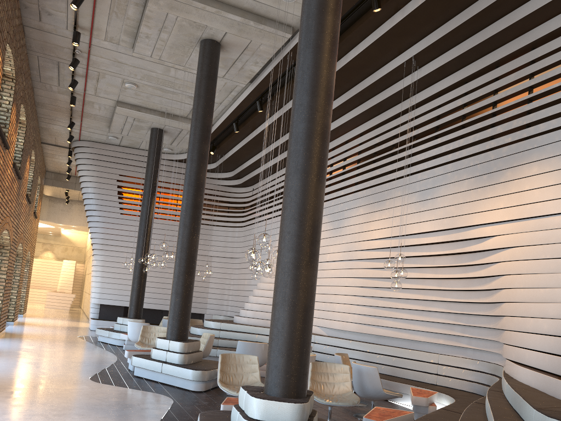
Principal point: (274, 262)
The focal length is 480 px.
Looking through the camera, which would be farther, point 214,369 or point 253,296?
point 253,296

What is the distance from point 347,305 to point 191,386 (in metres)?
3.75

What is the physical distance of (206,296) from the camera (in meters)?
16.5

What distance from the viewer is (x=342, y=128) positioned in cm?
1052

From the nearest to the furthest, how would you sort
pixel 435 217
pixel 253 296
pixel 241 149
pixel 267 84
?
pixel 435 217 < pixel 267 84 < pixel 253 296 < pixel 241 149

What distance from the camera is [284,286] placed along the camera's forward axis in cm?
415

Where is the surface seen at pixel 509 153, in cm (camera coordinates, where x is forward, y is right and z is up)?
(652, 316, 147)

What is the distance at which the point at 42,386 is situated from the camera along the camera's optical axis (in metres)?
6.85

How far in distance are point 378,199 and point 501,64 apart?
3058 millimetres

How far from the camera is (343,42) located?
8.11 metres

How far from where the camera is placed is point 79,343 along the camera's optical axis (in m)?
12.2

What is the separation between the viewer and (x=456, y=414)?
5.87 metres

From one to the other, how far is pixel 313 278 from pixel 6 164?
303 inches

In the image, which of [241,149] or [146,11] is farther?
[241,149]

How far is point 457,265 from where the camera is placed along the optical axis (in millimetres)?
7489

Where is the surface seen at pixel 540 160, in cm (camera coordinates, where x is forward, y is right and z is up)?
(610, 335, 129)

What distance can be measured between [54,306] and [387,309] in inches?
899

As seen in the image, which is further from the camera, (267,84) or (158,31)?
(267,84)

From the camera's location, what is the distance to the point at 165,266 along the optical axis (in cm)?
955

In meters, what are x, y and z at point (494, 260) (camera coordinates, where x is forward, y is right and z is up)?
(6.63, 3.01, 0.03)

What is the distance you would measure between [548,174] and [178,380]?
237 inches

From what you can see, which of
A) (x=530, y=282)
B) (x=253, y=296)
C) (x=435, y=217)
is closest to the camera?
(x=530, y=282)

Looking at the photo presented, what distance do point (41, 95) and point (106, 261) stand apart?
569 centimetres
